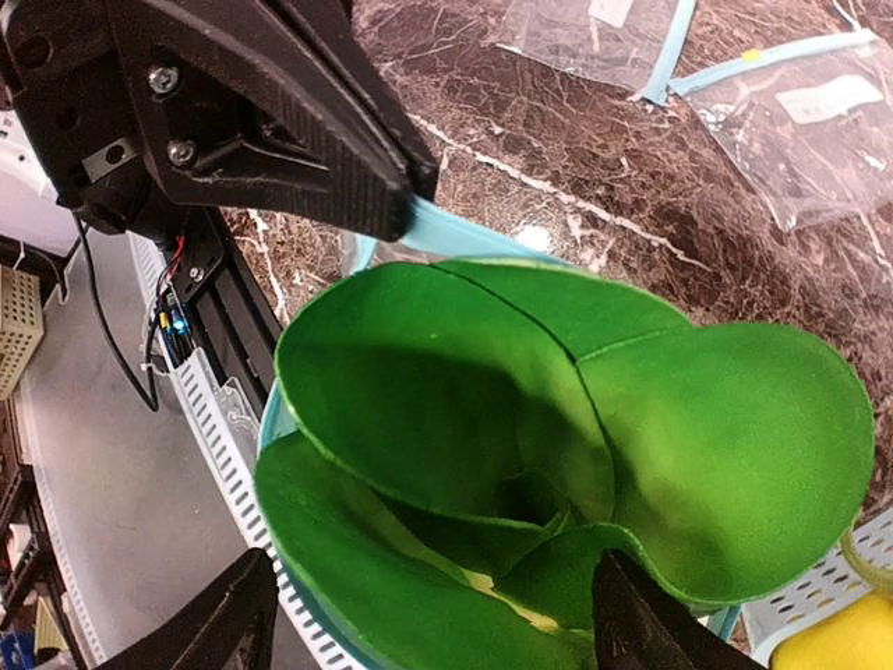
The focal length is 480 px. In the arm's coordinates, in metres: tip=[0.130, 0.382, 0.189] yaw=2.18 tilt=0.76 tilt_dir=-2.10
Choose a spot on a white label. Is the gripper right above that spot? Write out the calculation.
White label: at (819, 103)
Spot straight below the gripper: (552, 493)
Gap right in the image ~ 0.207 m
Gap up in the image ~ 0.223 m
Image right, in the arm's axes = (cos(yaw), sin(yaw)) = (cos(2.18), sin(2.18)) = (-0.572, 0.820)
Image up, in the arm's axes = (-sin(yaw), cos(yaw)) = (-0.820, -0.572)
Move = gap right * image right + gap up * image up = 0.207 * (-0.572, 0.820) + 0.223 * (-0.820, -0.572) = (-0.301, 0.042) m
New position = tip + move = (0.130, 0.382) + (-0.301, 0.042) = (-0.171, 0.424) m
Distance to move = sqrt((-0.301)**2 + 0.042**2) = 0.304 m
Lined up (within 0.02 m)? 0.304 >= 0.02, so no
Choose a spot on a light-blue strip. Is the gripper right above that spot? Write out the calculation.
Light-blue strip: at (705, 76)
Spot straight below the gripper: (552, 493)
Gap right in the image ~ 0.133 m
Gap up in the image ~ 0.261 m
Image right, in the arm's axes = (cos(yaw), sin(yaw)) = (cos(2.18), sin(2.18)) = (-0.572, 0.820)
Image up, in the arm's axes = (-sin(yaw), cos(yaw)) = (-0.820, -0.572)
Move = gap right * image right + gap up * image up = 0.133 * (-0.572, 0.820) + 0.261 * (-0.820, -0.572) = (-0.290, -0.040) m
New position = tip + move = (0.130, 0.382) + (-0.290, -0.040) = (-0.160, 0.342) m
Distance to move = sqrt((-0.290)**2 + (-0.040)**2) = 0.293 m
Lined up (within 0.02 m)? 0.293 >= 0.02, so no
